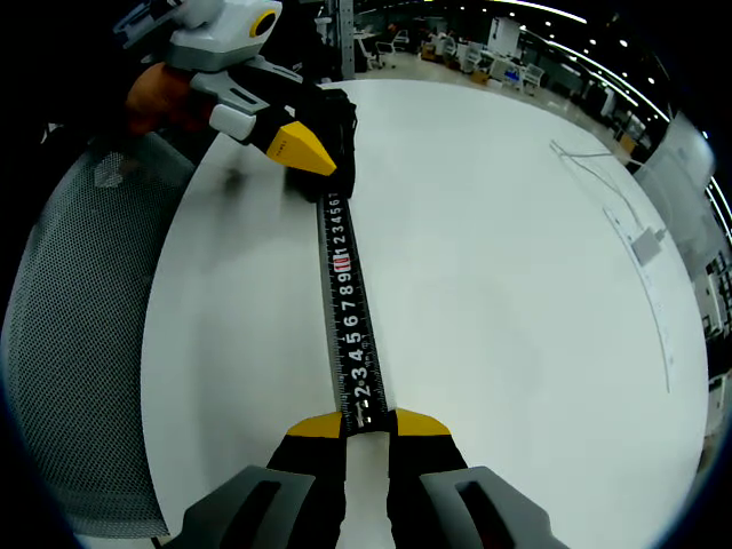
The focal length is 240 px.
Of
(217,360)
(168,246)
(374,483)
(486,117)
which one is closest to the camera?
(374,483)

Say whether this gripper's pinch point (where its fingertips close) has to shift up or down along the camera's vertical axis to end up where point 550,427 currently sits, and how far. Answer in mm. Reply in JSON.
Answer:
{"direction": "down", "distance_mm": 29}

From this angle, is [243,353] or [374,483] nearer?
[374,483]

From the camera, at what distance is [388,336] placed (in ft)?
0.45

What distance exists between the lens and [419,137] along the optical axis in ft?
0.73

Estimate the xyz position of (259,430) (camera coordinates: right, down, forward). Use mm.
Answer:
(-65, 82, 115)

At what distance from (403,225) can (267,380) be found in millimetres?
139

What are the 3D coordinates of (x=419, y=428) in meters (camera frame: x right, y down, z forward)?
(0.019, 0.054, 0.082)

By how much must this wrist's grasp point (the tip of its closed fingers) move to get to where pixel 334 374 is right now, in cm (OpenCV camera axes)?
(-2.4, -1.5, 0.3)

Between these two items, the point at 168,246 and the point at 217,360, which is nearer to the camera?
the point at 217,360

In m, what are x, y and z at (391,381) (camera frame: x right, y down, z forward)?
(0.012, 0.050, 0.128)

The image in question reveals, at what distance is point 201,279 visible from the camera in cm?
15.7

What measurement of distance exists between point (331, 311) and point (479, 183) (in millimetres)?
174

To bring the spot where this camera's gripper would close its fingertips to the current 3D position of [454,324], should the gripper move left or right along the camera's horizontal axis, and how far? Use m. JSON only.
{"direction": "right", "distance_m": 0.048}

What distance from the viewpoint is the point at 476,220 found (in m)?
0.17

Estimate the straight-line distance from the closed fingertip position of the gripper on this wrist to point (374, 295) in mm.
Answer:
63

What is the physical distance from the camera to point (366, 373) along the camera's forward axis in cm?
11.6

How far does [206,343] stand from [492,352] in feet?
0.61

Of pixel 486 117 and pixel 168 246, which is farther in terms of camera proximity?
pixel 486 117

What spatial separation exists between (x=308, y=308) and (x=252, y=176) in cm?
15.9

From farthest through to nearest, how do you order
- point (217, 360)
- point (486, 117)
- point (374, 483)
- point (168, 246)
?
point (486, 117)
point (168, 246)
point (217, 360)
point (374, 483)

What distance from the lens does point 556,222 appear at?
176mm

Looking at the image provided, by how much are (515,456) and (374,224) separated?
0.613ft

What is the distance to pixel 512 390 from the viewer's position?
0.398 ft

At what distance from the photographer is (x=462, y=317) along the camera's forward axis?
142 mm

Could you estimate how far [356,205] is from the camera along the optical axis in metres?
0.18

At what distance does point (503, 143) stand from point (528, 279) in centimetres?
19.9
